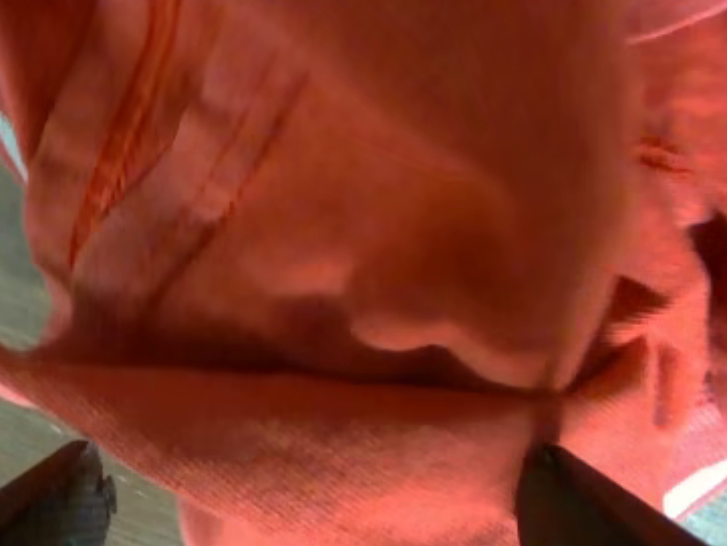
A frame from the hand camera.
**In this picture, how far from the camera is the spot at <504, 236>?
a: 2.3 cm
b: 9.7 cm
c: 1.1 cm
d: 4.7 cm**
b

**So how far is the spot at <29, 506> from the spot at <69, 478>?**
1.0 cm

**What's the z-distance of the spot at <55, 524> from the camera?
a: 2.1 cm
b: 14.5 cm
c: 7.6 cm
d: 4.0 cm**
c

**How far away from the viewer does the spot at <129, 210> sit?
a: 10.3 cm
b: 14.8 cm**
a

